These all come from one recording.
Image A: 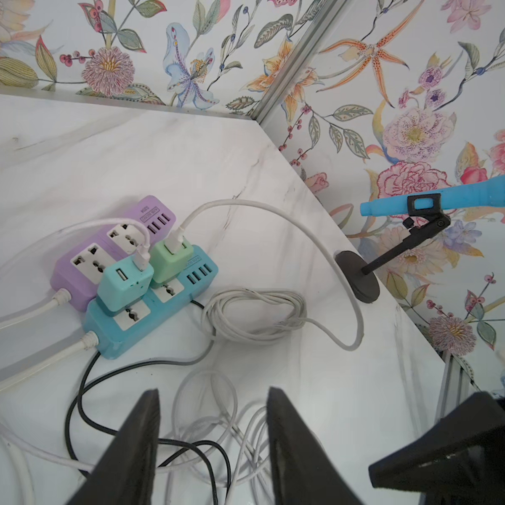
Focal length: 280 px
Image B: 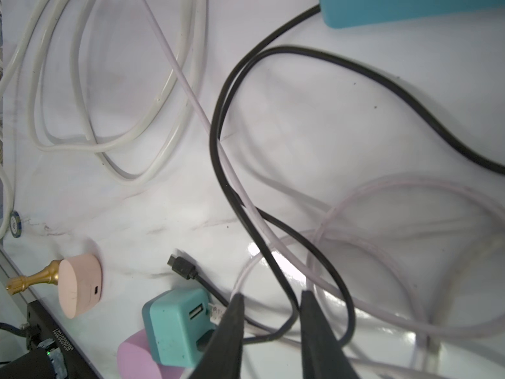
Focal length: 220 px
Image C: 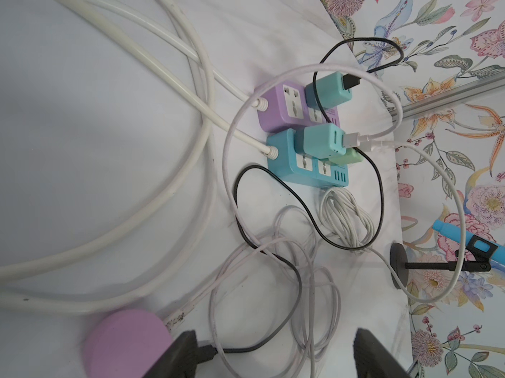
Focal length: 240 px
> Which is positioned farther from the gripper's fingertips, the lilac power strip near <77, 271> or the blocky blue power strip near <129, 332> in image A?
the lilac power strip
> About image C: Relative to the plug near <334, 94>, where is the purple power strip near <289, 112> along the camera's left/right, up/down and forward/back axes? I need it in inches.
left by 2.1 in, then down by 0.9 in, then back by 0.4 in
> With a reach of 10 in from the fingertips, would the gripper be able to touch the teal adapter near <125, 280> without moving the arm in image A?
yes
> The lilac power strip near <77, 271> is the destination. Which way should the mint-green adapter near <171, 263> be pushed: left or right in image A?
left
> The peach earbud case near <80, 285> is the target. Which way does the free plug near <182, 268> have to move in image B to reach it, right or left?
left
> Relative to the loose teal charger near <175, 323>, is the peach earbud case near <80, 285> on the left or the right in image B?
left
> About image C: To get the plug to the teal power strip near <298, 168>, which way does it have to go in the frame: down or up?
down
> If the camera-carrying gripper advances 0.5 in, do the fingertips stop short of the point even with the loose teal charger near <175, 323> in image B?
yes
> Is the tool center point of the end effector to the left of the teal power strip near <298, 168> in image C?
yes
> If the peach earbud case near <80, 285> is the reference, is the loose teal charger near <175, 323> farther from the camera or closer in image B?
closer
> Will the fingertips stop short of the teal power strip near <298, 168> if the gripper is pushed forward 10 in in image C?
no
